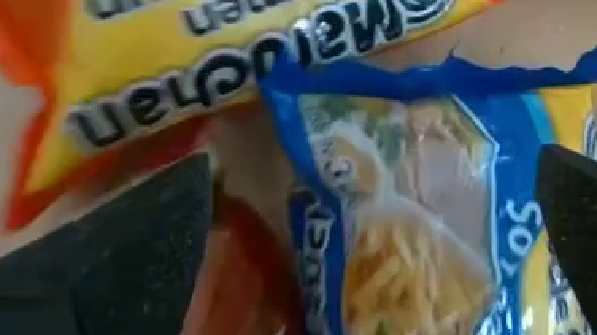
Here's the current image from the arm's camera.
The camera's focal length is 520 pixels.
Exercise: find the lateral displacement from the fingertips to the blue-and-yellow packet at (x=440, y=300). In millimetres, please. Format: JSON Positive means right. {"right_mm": 15}
